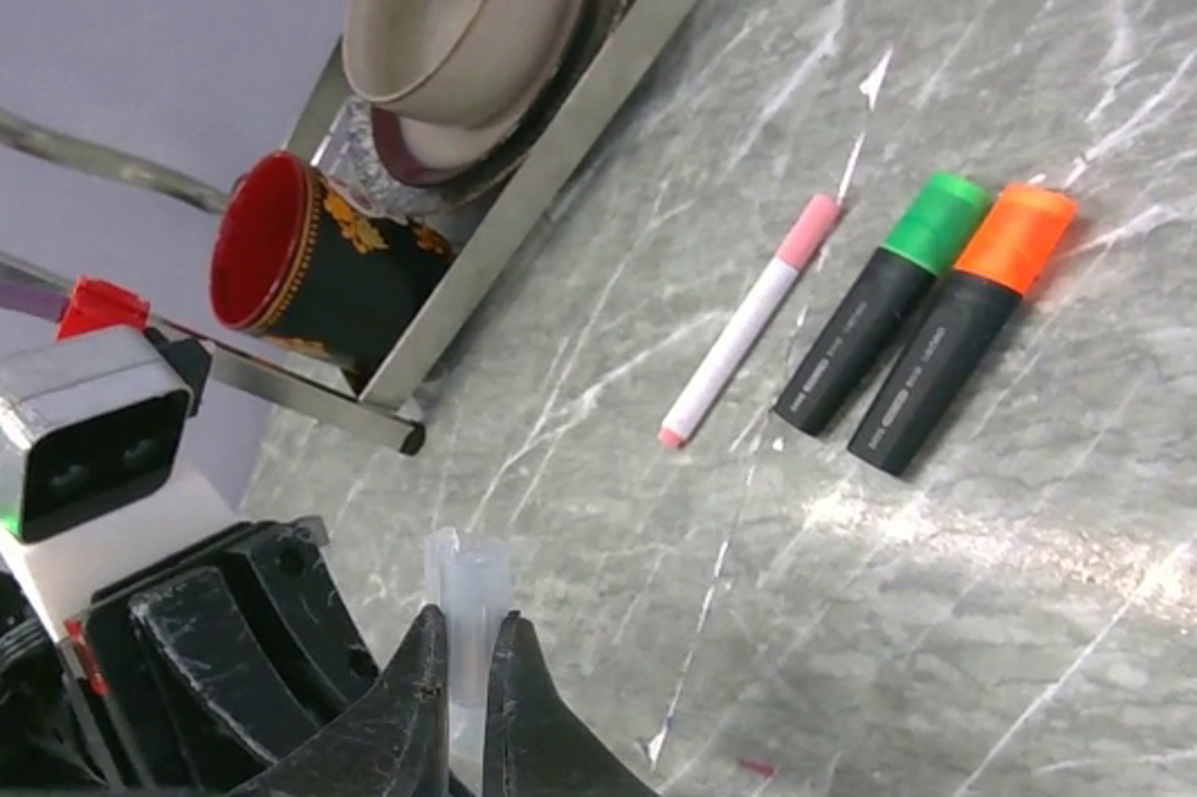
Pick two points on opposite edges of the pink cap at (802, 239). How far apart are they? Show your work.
Actual size: about 3.1 cm
Edge pixels: (787, 264), (830, 199)
Size in the image = sqrt((830 - 787)^2 + (264 - 199)^2) = 78 px
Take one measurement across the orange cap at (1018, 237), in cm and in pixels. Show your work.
Actual size: about 2.5 cm
Edge pixels: (986, 216), (1048, 257)
Size in the image = sqrt((1048 - 986)^2 + (257 - 216)^2) = 74 px
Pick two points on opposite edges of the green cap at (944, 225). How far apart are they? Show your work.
Actual size: about 2.4 cm
Edge pixels: (912, 204), (966, 240)
Size in the image = sqrt((966 - 912)^2 + (240 - 204)^2) = 65 px
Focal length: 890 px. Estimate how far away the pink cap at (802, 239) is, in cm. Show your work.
Depth = focal length * actual size / size in the image = 890 * 3.1 / 78 = 35.4 cm
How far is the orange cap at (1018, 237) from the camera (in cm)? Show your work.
Depth = focal length * actual size / size in the image = 890 * 2.5 / 74 = 30.1 cm
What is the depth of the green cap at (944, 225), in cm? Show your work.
Depth = focal length * actual size / size in the image = 890 * 2.4 / 65 = 32.9 cm
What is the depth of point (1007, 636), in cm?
28.3
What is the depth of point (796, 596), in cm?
34.4
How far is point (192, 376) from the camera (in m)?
0.218
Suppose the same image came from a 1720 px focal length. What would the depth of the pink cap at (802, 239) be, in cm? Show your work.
Depth = focal length * actual size / size in the image = 1720 * 3.1 / 78 = 68.4 cm
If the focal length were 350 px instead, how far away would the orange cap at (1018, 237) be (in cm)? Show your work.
Depth = focal length * actual size / size in the image = 350 * 2.5 / 74 = 11.8 cm
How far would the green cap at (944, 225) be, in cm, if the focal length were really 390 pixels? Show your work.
Depth = focal length * actual size / size in the image = 390 * 2.4 / 65 = 14.4 cm
